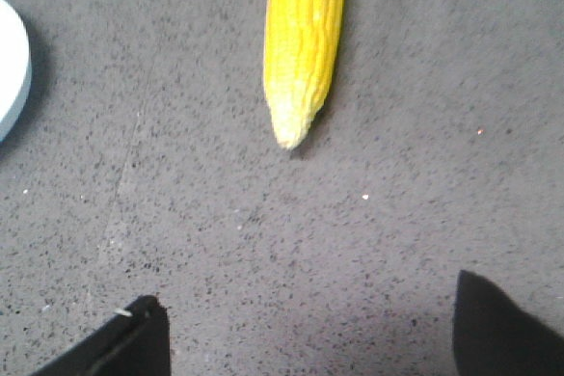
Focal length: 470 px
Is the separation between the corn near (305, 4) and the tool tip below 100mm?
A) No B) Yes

A

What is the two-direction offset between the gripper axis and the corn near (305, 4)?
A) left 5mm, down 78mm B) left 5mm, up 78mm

B

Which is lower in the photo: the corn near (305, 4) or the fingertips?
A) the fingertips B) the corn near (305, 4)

A

